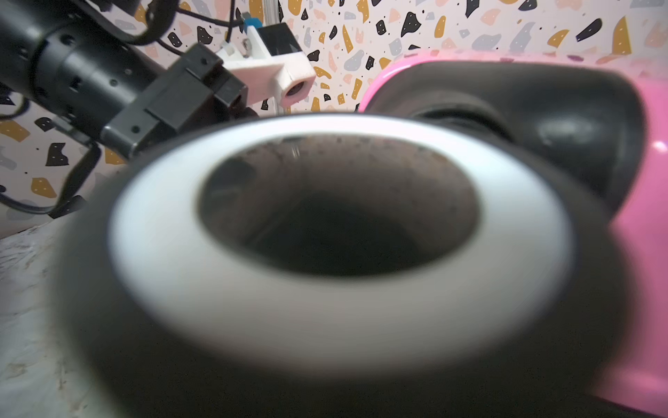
Need to know if the point at [161, 23] is further from the camera than the point at [372, 57]. Write 1 for yes and 0 for no.
0
How far from the camera would you say the point at [579, 30] is?
around 38.1 cm
quick check: the point at [569, 15] or the point at [64, 102] closer to cam?
the point at [64, 102]
What distance separates the point at [62, 366] from the camera?
around 21.7 cm
Depth to the point at [161, 136], please.
around 11.2 cm
I want to know how far the point at [569, 15] is from the point at [64, 102].
around 63.8 cm
